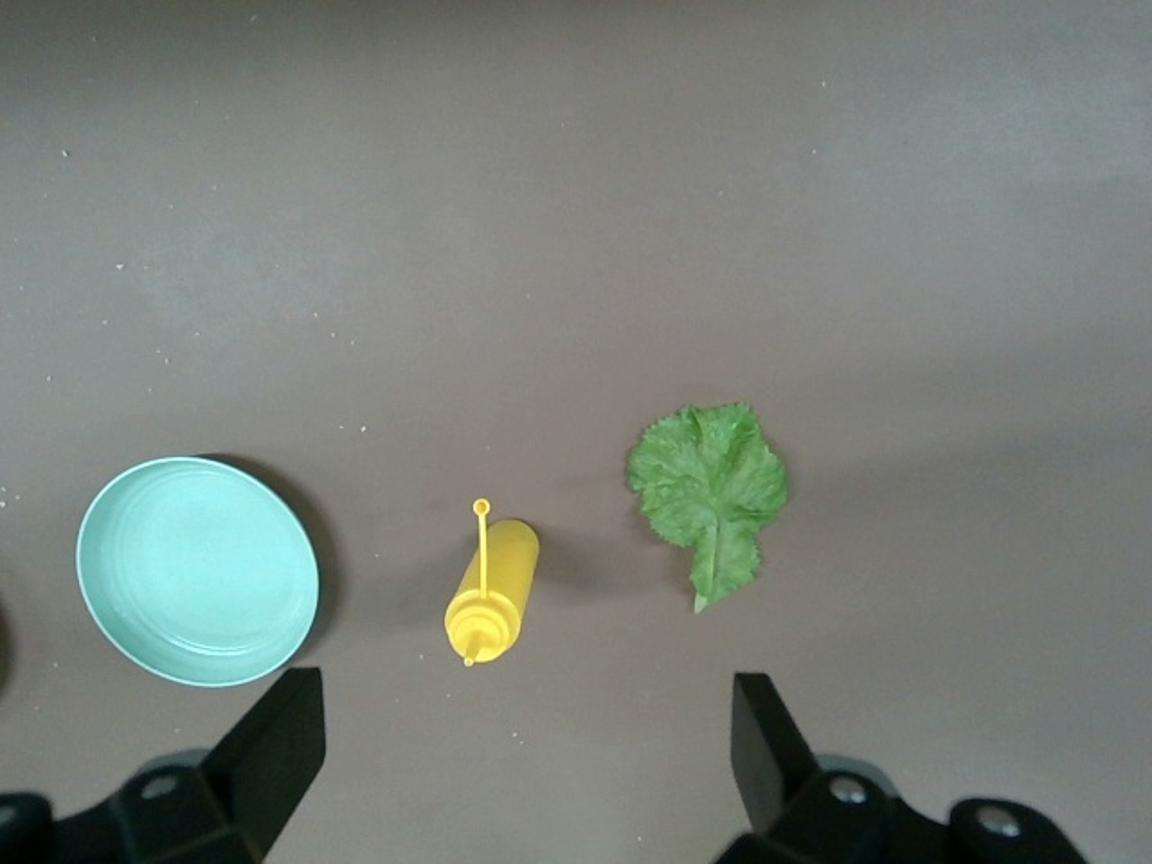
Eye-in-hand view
the green lettuce leaf width estimate: 0.112 metres.
camera range to the mint green plate: 0.579 metres.
the yellow squeeze bottle seen at column 486, row 611 ↔ the green lettuce leaf seen at column 706, row 476 distance: 0.293 metres.
